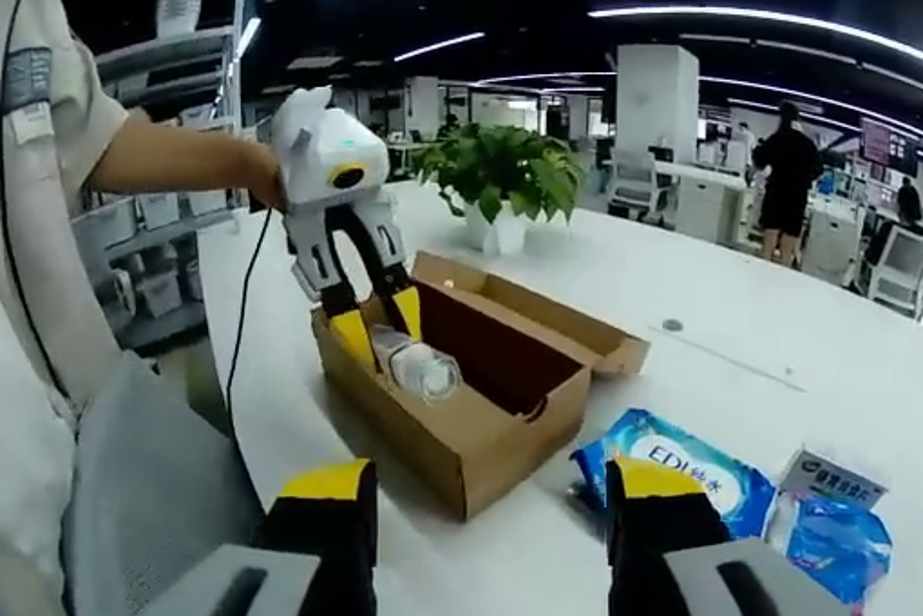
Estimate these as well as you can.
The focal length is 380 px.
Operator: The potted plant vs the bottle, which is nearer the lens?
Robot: The bottle
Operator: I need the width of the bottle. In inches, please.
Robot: 1.2 inches
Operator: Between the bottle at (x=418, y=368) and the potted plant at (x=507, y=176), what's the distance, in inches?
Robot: 24.4 inches
